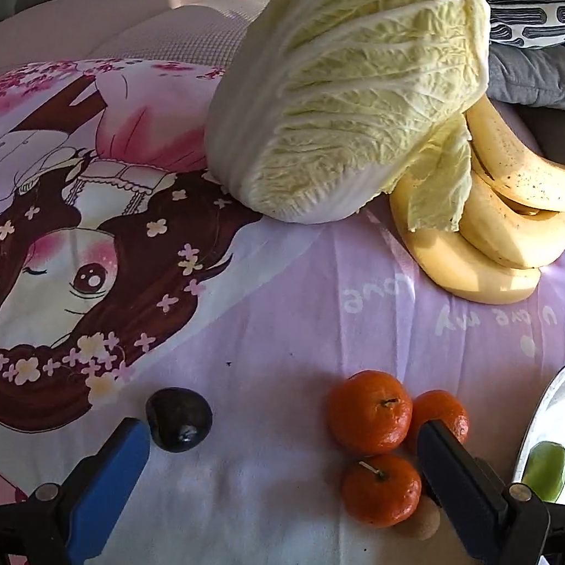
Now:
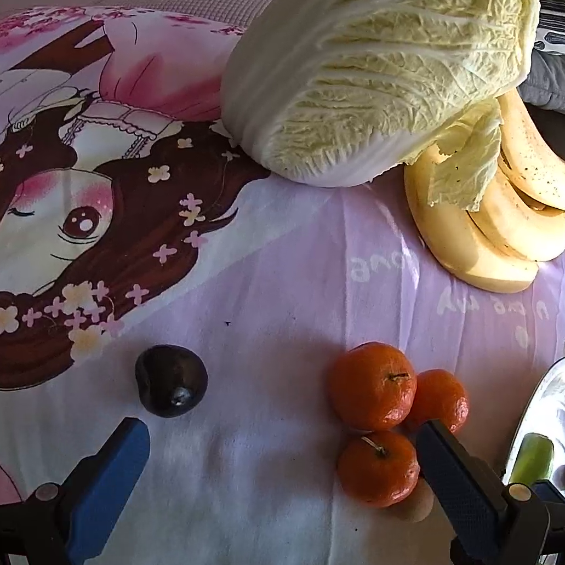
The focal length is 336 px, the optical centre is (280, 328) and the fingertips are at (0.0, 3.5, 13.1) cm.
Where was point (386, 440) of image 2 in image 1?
[384, 463]
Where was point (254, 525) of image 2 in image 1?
[263, 548]
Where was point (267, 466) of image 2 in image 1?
[274, 493]
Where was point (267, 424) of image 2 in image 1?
[271, 455]
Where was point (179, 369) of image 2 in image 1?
[183, 408]
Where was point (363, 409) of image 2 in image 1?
[360, 435]
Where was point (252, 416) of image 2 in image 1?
[257, 448]
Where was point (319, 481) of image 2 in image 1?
[324, 505]
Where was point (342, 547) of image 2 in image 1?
out of view
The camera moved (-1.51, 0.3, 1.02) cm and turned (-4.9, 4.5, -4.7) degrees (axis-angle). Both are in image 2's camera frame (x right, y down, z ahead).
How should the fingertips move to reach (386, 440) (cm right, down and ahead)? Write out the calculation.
Same point in image 1: (384, 463)
Lens distortion: large, but it mostly cancels out here
Without the rotation = (384, 463) rotated by (4.9, -4.5, 4.7) degrees = (343, 435)
Parallax in x = 343 - 386 = -43 px
Pixels from centre = 343 - 280 = 63 px
Depth = (focal length * move right - pixels from centre * move ahead) / parallax = (336 * (-1.51) - 63 * 1.02) / (-43) = (-507.36 - 64.26) / (-43) = -571.62 / (-43) = 13.3 cm
Right of the camera: about 4.5 cm
Down from the camera: about 4.8 cm
Offset = (right, down, depth) - fingertips = (4.5, 4.8, 13.3) - (0.0, 3.5, 13.1) = (4.5, 1.3, 0.2) cm
Is that point where the fingertips would close? maybe
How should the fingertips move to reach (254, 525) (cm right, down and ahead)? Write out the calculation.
Same point in image 1: (263, 548)
Lens distortion: large, but it mostly cancels out here
Without the rotation = (263, 548) rotated by (4.9, -4.5, 4.7) degrees = (222, 508)
Parallax in x = 222 - 254 = -32 px
Pixels from centre = 222 - 280 = -58 px
Depth = (focal length * move right - pixels from centre * move ahead) / parallax = (336 * (-1.51) - (-58) * 1.02) / (-32) = (-507.36 - (-59.16)) / (-32) = -448.2 / (-32) = 14.0 cm
Right of the camera: about -1.3 cm
Down from the camera: about 9.4 cm
Offset = (right, down, depth) - fingertips = (-1.3, 9.4, 14.0) - (0.0, 3.5, 13.1) = (-1.3, 5.9, 0.9) cm
Is that point where the fingertips would close? no
